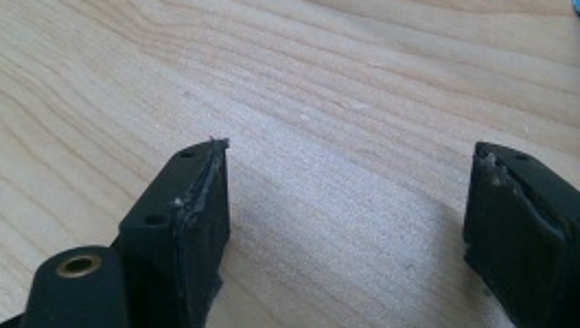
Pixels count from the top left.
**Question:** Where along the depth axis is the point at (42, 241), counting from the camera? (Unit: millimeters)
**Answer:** 110 mm

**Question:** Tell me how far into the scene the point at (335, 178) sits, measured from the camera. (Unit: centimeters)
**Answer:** 11.5 cm

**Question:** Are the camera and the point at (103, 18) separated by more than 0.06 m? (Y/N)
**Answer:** Y

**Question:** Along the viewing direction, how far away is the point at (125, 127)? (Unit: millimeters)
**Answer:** 124 mm

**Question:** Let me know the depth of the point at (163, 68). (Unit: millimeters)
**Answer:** 133 mm

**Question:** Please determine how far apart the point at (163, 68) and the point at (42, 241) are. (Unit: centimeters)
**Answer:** 5.4 cm

